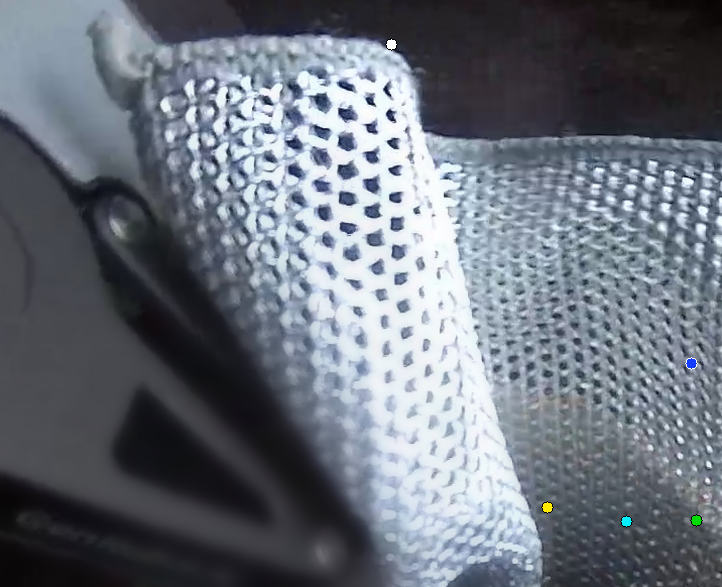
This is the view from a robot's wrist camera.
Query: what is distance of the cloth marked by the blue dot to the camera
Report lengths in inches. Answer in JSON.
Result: {"answer_in": 4.3}
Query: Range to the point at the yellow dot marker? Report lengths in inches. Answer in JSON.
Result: {"answer_in": 4.6}
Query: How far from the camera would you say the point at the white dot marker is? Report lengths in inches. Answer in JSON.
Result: {"answer_in": 12.8}
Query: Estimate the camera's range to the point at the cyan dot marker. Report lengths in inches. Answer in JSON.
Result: {"answer_in": 4.3}
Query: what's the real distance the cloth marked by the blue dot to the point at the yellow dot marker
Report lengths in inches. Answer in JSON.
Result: {"answer_in": 1.3}
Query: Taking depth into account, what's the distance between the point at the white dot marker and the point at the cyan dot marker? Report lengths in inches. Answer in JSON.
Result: {"answer_in": 10.3}
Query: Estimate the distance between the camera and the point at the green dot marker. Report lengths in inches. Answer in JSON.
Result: {"answer_in": 4.1}
